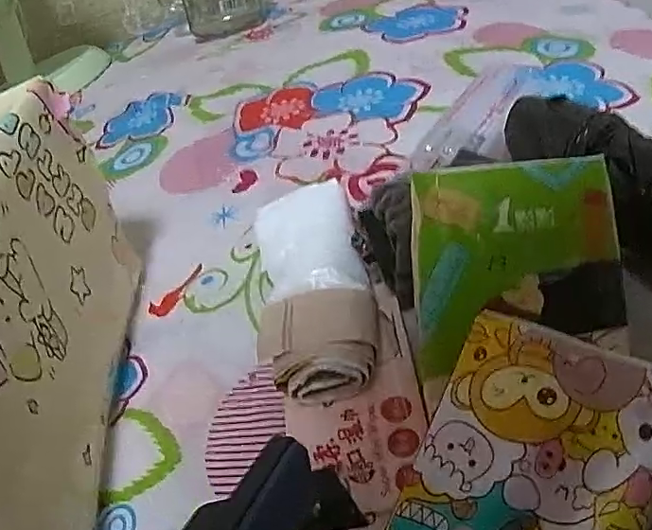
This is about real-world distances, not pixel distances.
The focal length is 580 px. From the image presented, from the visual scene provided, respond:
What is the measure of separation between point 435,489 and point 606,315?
64 mm

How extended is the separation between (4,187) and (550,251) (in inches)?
6.26

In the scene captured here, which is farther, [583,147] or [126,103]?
[126,103]

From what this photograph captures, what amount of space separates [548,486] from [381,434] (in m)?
0.060

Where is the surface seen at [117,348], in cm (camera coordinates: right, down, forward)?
(-8.3, 3.1, 21.6)

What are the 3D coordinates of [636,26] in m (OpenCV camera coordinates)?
(0.216, -0.181, 0.359)

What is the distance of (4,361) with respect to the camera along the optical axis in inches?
5.56

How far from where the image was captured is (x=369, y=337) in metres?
0.165

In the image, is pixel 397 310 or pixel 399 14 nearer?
pixel 397 310

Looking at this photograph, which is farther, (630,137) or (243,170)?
(243,170)

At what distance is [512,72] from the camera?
0.912ft

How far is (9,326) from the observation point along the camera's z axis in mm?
148

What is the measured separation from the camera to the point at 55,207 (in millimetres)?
189

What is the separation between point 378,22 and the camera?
0.452 meters

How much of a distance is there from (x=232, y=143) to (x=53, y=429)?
0.213 meters

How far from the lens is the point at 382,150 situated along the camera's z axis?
28.2 cm

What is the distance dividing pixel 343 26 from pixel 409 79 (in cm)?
14.7

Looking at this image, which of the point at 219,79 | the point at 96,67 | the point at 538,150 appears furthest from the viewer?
the point at 96,67

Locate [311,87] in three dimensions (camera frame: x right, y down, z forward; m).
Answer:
(-0.013, -0.114, 0.370)

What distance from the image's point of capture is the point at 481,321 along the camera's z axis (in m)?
0.120

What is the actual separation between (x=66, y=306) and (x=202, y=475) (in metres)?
0.071

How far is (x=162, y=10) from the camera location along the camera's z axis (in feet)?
2.087

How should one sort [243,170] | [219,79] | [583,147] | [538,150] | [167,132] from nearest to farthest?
[583,147], [538,150], [243,170], [167,132], [219,79]
